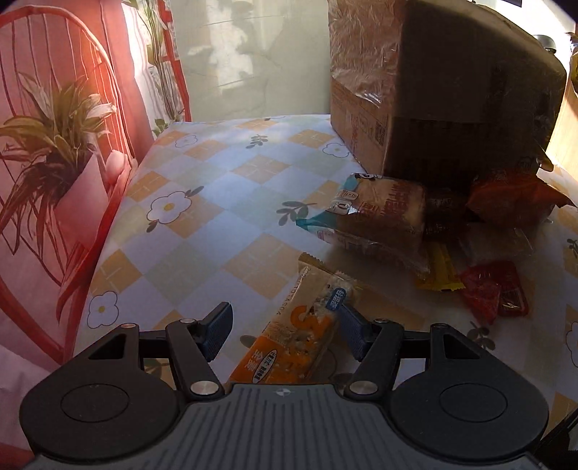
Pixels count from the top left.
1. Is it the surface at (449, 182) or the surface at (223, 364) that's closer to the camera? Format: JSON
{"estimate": "surface at (223, 364)"}
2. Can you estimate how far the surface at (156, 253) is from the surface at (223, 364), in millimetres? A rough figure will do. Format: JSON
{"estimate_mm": 133}
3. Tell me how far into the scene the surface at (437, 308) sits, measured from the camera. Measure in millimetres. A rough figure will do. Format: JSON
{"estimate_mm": 192}
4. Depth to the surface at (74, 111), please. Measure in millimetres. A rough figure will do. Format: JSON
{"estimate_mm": 247}
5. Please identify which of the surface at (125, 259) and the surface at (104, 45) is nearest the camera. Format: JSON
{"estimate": "surface at (125, 259)"}
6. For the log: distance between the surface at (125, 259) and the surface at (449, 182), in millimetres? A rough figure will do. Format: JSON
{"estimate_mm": 369}
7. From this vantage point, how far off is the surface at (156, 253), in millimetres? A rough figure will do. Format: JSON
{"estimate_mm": 246}
